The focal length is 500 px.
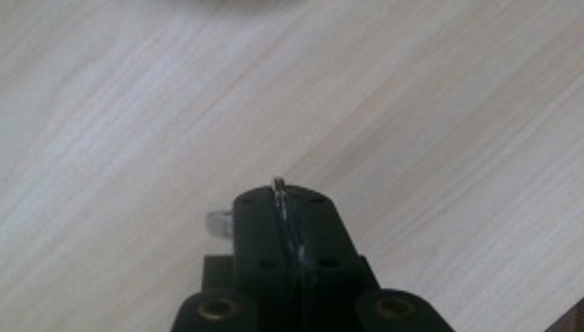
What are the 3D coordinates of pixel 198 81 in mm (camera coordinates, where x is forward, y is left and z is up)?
(223, 43, 38)

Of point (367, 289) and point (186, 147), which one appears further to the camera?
point (186, 147)

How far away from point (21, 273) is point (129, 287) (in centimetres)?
5.0

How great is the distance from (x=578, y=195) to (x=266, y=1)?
174 mm

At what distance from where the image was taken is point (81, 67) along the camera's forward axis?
0.21 metres

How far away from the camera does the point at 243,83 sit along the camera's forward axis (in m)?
0.23

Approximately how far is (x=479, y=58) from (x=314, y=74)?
77 millimetres

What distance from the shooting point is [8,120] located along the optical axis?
0.688ft

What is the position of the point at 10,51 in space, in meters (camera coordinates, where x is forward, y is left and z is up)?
(0.209, 0.124, 0.051)

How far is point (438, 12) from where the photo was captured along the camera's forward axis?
0.24 metres

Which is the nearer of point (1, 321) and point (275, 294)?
point (275, 294)

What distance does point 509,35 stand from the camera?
0.24m

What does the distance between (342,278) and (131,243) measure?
16.4 cm

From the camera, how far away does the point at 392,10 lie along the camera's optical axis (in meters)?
0.23

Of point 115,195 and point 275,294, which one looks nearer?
point 275,294

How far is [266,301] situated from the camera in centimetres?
8.1

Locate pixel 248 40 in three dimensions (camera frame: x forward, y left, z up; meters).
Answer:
(0.225, 0.020, 0.056)

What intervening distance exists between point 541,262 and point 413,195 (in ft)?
0.24

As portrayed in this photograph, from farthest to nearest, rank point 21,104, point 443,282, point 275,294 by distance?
point 443,282, point 21,104, point 275,294

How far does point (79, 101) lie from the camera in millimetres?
214

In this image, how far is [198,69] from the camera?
0.22 m

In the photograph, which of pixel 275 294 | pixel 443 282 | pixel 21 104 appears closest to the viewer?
pixel 275 294

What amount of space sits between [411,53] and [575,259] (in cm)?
13.0
